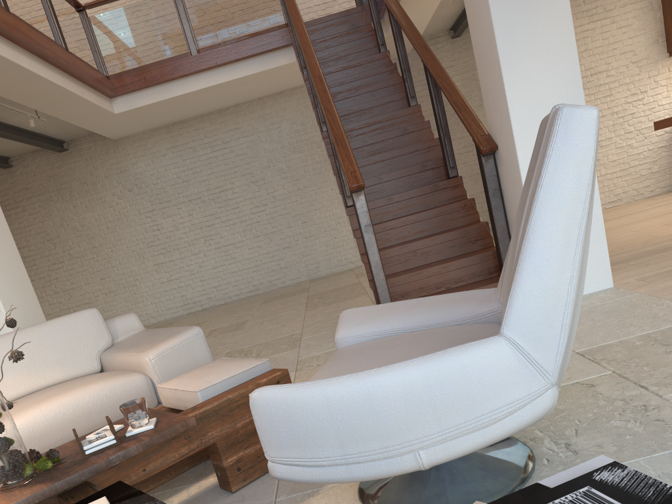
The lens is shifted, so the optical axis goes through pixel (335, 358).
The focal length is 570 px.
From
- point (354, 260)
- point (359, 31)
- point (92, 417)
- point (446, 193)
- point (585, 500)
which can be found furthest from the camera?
point (354, 260)

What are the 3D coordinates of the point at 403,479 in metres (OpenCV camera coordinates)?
(0.21, 0.38, 1.81)

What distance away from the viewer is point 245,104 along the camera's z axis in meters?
8.72

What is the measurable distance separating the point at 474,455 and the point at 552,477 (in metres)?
1.23

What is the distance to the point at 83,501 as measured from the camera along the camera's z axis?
1550 millimetres

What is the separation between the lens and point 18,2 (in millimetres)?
5302

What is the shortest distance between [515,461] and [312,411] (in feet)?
2.46

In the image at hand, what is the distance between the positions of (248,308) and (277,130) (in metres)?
3.02

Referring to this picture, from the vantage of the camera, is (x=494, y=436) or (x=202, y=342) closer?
(x=494, y=436)

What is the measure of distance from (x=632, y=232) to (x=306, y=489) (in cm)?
472

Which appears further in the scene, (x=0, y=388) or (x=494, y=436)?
(x=0, y=388)

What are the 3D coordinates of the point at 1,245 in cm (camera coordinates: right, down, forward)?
(-218, -73, 372)

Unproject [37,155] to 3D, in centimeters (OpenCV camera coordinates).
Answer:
(-460, -314, 882)

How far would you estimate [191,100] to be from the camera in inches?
307

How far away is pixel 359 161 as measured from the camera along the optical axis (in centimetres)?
517

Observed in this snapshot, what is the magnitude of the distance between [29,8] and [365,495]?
20.1 ft

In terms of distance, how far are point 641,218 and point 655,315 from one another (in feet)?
12.7

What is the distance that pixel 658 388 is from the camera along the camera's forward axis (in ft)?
6.76

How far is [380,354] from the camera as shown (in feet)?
5.99

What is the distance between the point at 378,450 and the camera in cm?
137

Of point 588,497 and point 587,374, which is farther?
point 587,374

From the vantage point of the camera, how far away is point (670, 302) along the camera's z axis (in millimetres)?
3004

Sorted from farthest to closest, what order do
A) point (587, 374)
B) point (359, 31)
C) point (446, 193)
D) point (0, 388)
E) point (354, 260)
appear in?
point (354, 260), point (359, 31), point (446, 193), point (0, 388), point (587, 374)
